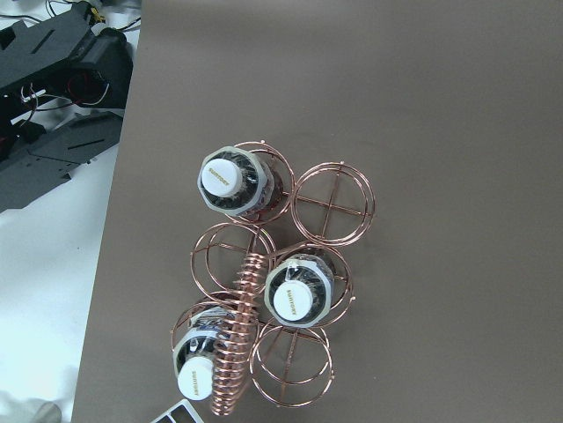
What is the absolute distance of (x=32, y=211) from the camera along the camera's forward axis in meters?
0.662

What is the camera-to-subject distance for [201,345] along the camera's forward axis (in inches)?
15.11

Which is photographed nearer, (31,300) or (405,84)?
(405,84)

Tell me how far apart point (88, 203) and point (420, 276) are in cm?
51.3

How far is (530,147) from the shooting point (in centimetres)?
52.3

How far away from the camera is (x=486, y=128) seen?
0.526 metres

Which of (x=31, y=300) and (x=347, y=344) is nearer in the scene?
(x=347, y=344)

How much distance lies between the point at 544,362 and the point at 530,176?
0.781 ft

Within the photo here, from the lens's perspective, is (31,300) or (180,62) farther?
(31,300)

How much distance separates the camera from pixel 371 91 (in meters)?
0.535

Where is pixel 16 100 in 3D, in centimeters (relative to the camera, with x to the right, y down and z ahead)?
(-38.8, -16.5, 59.5)

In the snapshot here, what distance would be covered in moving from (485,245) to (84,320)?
0.599 m

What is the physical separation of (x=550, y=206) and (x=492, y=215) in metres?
0.074

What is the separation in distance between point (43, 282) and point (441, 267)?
603 millimetres

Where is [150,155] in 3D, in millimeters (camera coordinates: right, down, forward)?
(-177, -79, 552)

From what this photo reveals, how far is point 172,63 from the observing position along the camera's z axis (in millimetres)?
551

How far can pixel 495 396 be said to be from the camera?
20.62 inches

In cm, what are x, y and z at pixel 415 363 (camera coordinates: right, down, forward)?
(17.3, 19.4, 53.0)

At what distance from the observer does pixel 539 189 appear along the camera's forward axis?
522mm

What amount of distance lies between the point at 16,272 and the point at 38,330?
99mm

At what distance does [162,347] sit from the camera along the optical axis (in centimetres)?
55.0
